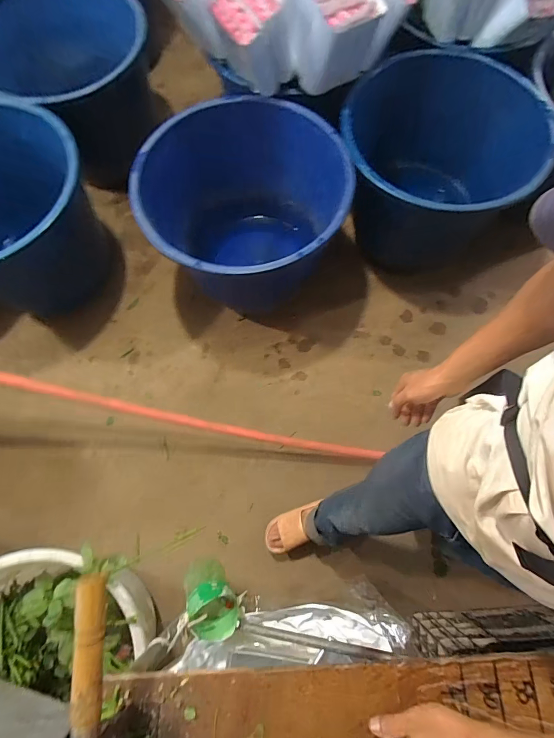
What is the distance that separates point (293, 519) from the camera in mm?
1116

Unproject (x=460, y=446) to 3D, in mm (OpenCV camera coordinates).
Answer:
(268, 115, 504)

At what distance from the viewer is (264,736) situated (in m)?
0.46

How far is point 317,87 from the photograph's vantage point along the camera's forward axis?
1167 millimetres

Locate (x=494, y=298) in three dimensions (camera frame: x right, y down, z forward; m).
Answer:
(0.827, -0.261, 1.346)

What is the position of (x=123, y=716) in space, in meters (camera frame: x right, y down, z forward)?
(-0.207, 0.473, 0.464)

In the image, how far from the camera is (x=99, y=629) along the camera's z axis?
0.39 m

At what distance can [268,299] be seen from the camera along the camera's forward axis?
1438mm

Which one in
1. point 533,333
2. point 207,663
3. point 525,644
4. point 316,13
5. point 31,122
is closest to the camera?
point 533,333

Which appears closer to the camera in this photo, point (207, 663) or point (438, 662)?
point (438, 662)

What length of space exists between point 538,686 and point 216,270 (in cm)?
104.5

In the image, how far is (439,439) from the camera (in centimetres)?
54.1

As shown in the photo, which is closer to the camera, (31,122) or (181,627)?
(181,627)

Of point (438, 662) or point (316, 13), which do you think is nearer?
point (438, 662)

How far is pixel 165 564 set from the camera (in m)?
1.14

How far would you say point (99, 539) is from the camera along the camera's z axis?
4.171 feet

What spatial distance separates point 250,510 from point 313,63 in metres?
1.40

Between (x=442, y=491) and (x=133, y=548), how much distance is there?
1141mm

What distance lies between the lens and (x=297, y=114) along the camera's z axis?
3.843 feet

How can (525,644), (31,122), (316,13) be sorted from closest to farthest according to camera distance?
(525,644) → (316,13) → (31,122)

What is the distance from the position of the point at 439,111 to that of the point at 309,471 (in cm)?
132.6

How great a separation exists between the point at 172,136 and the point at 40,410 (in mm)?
1105

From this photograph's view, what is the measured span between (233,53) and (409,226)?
784mm
